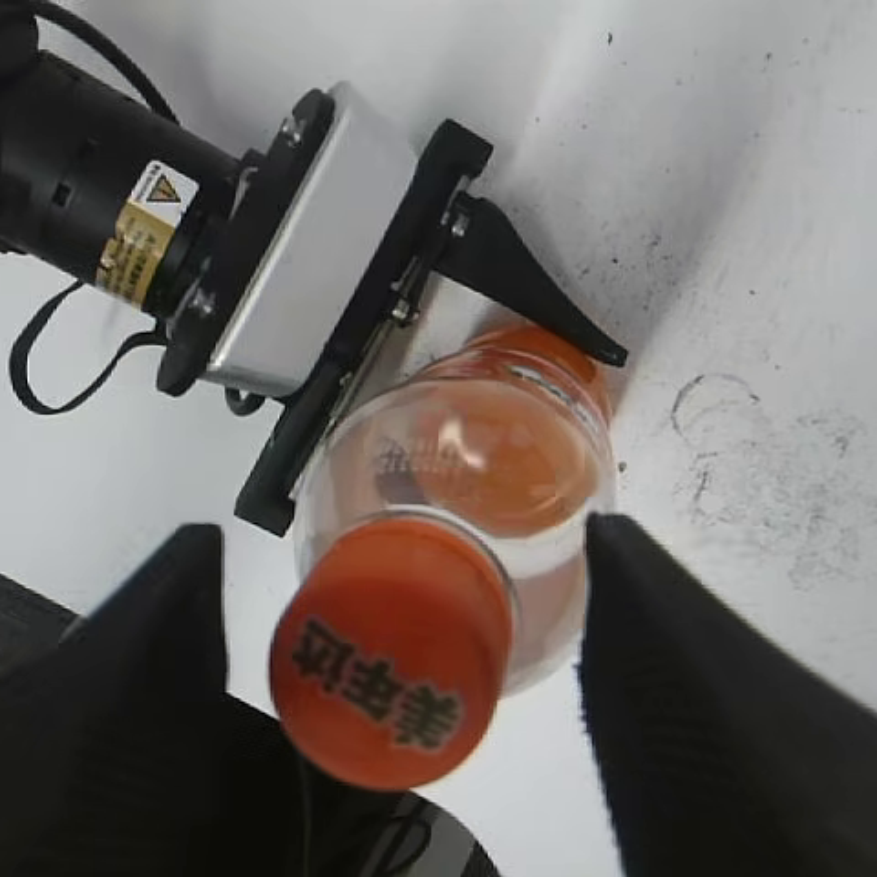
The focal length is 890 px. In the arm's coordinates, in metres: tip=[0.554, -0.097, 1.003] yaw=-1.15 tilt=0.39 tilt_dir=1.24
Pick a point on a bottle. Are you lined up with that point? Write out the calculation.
Bottle: at (406, 625)
Where the gripper would land: (404, 591)
Error right in the picture ≈ 0.007 m
Error up in the picture ≈ 0.006 m, ignoring height (the point only appears below the landing spot because of the viewpoint)
Picture right, in the arm's axes = (cos(yaw), sin(yaw)) = (cos(-1.15), sin(-1.15)) = (0.408, -0.913)
Picture up, in the arm's axes = (-sin(yaw), cos(yaw)) = (0.913, 0.408)
Move = error right × picture right + error up × picture up = 0.007 × (0.408, -0.913) + 0.006 × (0.913, 0.408) = (0.008, -0.004) m
Target = tip + move = (0.554, -0.097) + (0.008, -0.004) = (0.562, -0.101) m
Distance to move = √(0.008² + (-0.004)²) = 0.009 m
Lined up (within 0.02 m)? 0.009 < 0.02, so yes
